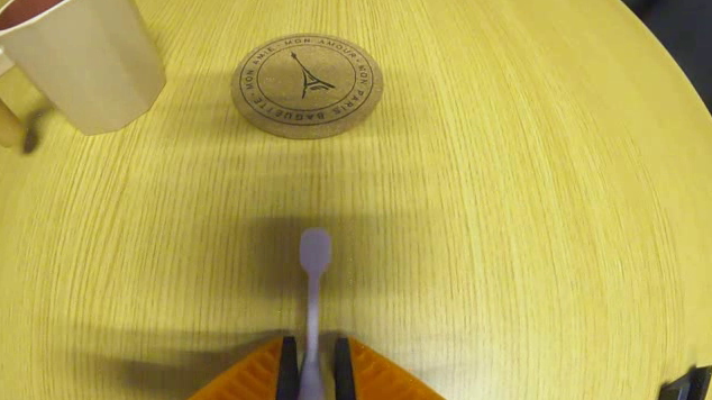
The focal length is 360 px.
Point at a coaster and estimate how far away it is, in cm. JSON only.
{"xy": [308, 79], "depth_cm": 21.9}
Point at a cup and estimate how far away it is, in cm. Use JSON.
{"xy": [69, 28], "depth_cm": 13.0}
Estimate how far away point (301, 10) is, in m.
0.256
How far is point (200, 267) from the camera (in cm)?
16.9
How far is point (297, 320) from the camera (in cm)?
15.5
